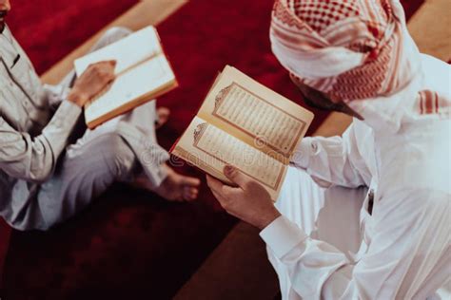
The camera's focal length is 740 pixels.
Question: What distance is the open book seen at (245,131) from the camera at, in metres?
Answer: That's 1.574 m.

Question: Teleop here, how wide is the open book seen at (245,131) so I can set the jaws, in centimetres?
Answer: Probably around 25.0 cm.

